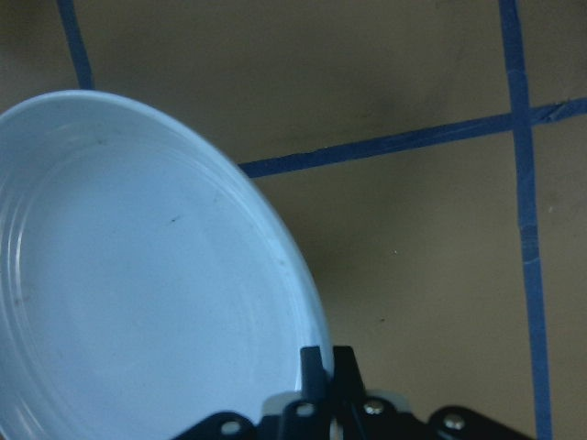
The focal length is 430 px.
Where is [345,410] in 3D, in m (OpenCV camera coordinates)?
(0.014, 0.054, 0.121)

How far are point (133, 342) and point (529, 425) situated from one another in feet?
0.83

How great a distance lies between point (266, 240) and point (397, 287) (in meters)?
0.12

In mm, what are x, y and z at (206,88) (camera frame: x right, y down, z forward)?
(-52, -78, 251)

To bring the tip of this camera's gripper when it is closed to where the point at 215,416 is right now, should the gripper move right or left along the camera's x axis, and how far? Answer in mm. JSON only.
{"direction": "left", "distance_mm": 32}

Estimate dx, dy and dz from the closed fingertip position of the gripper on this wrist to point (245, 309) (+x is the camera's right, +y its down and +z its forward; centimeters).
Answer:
(-3.4, -1.7, 3.3)

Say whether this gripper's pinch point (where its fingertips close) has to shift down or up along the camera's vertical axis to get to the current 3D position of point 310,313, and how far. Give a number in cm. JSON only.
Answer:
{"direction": "up", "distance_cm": 2.5}

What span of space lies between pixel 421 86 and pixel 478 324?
14.9 centimetres

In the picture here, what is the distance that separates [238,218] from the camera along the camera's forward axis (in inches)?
7.28

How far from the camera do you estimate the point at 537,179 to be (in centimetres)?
24.3

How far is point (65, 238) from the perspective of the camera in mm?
205

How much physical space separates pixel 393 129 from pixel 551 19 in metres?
0.10

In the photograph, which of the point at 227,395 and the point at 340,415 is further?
the point at 227,395

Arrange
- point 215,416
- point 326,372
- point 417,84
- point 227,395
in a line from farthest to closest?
1. point 417,84
2. point 227,395
3. point 326,372
4. point 215,416

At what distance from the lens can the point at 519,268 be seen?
0.26 meters

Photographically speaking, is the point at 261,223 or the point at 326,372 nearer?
the point at 326,372

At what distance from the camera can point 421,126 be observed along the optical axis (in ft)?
0.80

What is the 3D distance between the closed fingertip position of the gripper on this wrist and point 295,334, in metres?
0.03

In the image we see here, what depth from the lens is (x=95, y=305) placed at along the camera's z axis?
211 millimetres

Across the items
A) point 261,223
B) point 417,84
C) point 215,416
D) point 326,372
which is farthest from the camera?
point 417,84

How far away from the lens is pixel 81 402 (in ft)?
0.71

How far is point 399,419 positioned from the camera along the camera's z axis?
10.9cm

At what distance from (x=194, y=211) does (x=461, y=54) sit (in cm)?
16.6

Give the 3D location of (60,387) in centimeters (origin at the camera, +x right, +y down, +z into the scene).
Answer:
(-11.9, 8.5, 21.6)

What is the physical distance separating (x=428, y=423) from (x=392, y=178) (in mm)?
162

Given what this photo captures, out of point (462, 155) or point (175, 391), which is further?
point (462, 155)

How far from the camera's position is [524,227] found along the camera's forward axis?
24.9 cm
